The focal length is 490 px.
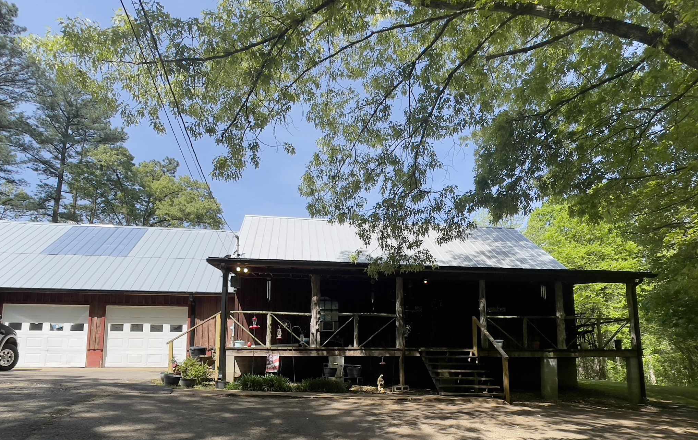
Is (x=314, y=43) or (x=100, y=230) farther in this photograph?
(x=100, y=230)

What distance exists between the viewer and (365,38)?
8070 mm

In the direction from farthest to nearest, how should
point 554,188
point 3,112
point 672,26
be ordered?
point 3,112 → point 554,188 → point 672,26

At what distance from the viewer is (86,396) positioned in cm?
734

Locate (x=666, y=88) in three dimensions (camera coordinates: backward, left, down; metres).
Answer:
(-9.24, -6.03, -2.47)

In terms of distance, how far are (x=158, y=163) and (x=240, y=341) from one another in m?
25.5

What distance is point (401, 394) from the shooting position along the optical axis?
1067 centimetres

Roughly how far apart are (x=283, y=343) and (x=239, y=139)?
7.96 metres

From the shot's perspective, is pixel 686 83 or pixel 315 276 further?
pixel 315 276

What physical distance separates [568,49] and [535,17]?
2409 millimetres

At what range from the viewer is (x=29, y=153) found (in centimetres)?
3025

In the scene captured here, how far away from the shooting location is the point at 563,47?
941 centimetres

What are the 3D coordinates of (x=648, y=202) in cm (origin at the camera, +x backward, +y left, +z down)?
(-902, -560, -32)

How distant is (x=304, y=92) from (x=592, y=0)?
5001 mm

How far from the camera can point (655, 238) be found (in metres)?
9.97

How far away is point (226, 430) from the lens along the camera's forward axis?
586cm

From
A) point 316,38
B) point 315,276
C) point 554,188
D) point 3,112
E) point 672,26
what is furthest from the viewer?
point 3,112

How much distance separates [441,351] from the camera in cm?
1287

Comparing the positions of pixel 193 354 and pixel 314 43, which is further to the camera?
pixel 193 354

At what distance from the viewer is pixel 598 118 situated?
912cm

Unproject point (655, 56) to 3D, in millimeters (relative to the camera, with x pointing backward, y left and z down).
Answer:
(-8140, -5113, -2720)

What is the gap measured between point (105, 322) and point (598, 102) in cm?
1627

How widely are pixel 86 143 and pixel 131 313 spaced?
1913 cm
